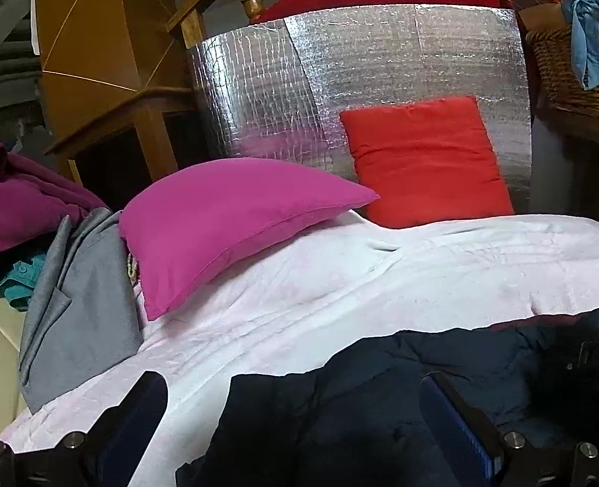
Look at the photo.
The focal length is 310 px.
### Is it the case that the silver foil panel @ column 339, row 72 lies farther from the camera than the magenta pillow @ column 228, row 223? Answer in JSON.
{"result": true}

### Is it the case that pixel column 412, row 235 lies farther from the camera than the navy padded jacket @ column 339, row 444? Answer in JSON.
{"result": true}

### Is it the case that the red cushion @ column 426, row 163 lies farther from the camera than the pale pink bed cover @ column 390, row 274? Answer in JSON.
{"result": true}

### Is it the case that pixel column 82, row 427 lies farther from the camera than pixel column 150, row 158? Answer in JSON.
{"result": false}

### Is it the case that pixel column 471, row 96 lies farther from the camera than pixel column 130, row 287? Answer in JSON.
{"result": true}

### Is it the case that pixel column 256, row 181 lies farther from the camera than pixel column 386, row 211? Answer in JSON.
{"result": false}

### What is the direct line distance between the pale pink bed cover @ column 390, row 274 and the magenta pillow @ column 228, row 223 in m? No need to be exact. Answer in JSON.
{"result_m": 0.25}

